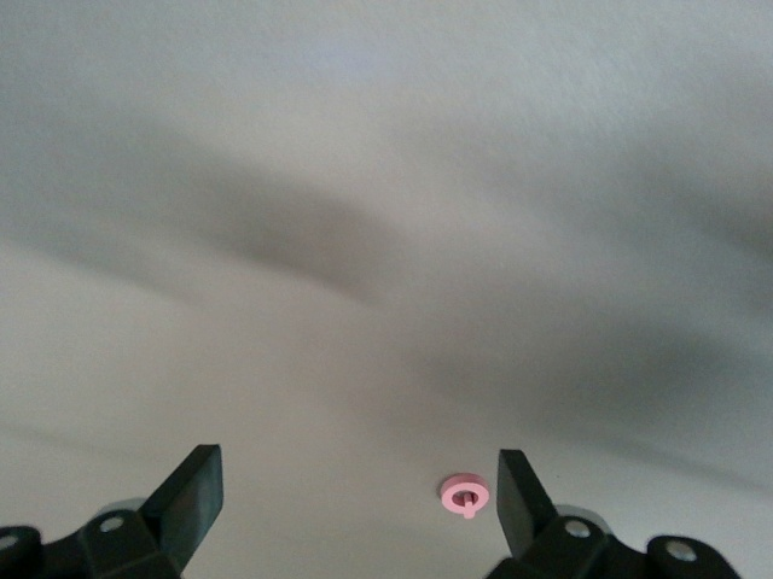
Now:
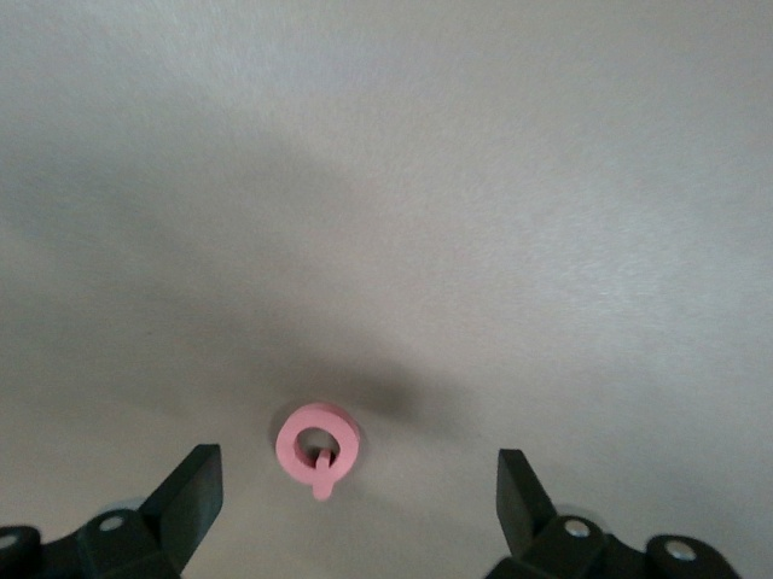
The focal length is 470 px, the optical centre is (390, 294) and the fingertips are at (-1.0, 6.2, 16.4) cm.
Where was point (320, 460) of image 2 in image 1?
[467, 502]
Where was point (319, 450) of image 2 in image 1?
[464, 496]
